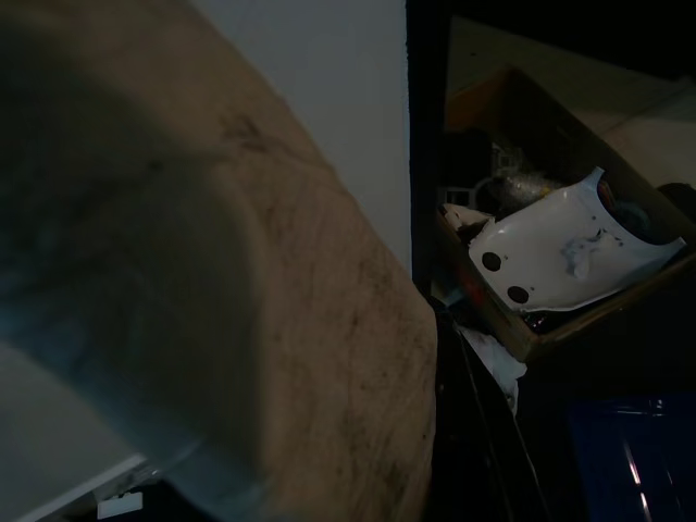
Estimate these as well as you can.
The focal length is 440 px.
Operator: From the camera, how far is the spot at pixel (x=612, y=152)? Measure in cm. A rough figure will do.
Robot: approximately 73 cm
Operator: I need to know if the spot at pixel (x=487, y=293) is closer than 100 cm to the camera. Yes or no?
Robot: yes
